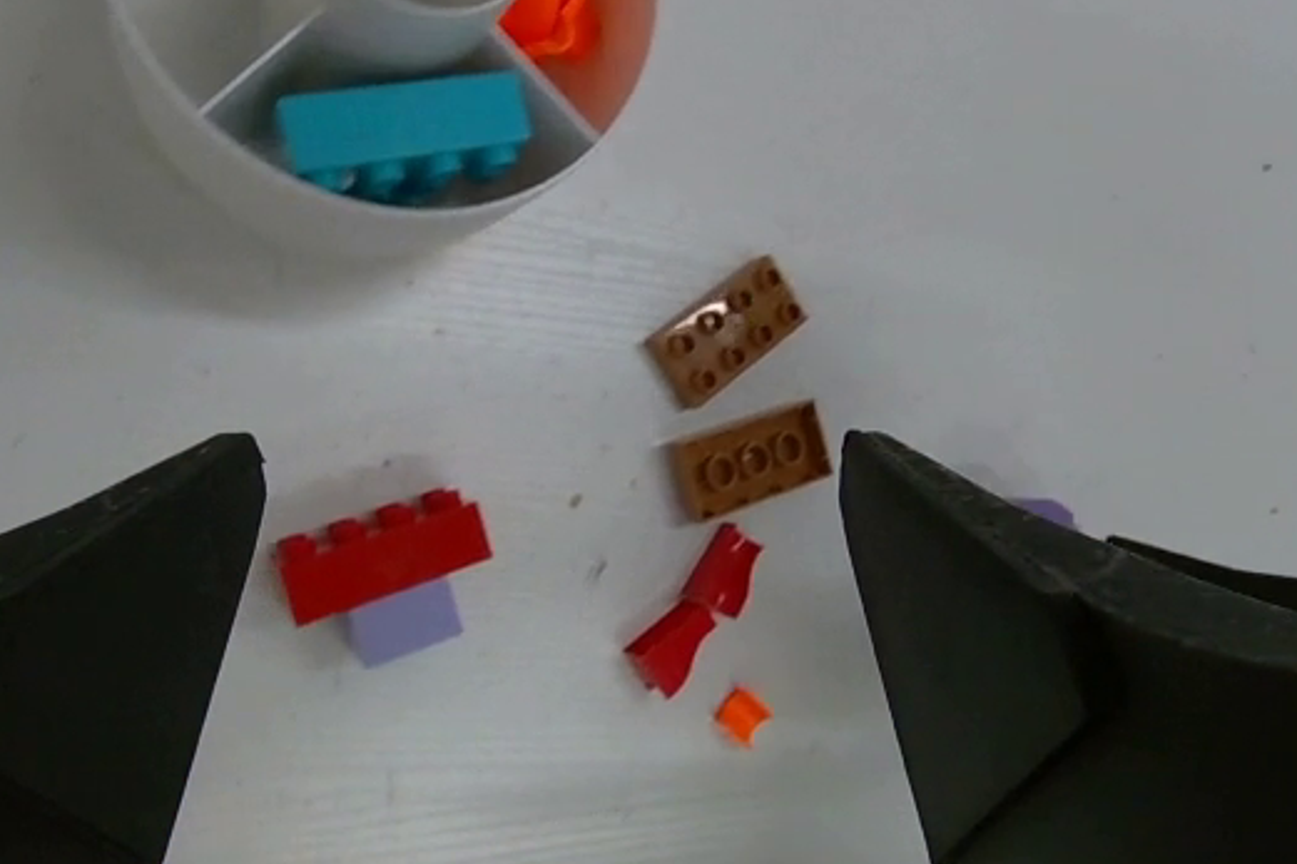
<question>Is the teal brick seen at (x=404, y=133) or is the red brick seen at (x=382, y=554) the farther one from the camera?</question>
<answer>The red brick.</answer>
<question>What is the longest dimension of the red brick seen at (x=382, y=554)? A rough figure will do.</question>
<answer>Around 6 cm.</answer>
